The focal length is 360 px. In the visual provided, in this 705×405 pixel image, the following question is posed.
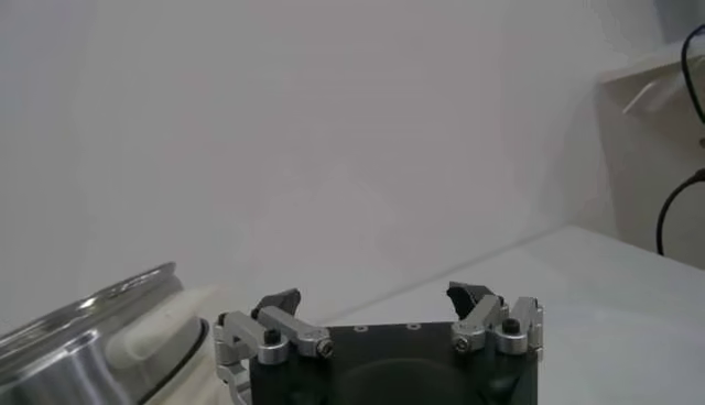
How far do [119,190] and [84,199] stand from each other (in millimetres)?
68

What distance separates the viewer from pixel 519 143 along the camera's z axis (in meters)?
0.565

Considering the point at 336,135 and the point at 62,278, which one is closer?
the point at 336,135

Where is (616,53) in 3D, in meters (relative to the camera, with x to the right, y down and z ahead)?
(0.384, -0.230, 0.528)

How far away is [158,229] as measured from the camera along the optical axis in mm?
636

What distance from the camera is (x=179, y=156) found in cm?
59.2

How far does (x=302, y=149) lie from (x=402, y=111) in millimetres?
169

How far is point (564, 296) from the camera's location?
419 millimetres

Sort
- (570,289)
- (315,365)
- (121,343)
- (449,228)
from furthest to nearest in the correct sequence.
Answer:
1. (449,228)
2. (570,289)
3. (121,343)
4. (315,365)

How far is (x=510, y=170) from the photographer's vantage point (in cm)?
57.6

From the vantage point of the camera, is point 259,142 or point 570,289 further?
point 259,142

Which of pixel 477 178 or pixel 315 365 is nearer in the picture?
pixel 315 365

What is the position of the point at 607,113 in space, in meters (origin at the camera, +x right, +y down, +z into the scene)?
(0.384, -0.146, 0.548)

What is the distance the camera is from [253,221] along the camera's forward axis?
2.038ft

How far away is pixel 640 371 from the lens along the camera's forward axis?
28.3cm

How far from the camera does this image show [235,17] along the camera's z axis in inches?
21.24

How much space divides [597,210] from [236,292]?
0.626m

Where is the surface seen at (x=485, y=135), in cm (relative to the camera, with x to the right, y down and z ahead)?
(20.2, -11.5, 56.4)

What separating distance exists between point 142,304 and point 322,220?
1.119 ft

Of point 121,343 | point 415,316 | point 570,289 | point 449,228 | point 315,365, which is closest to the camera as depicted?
point 315,365

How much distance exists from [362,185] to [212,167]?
9.84 inches

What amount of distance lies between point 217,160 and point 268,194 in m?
0.098

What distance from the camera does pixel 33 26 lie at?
559mm
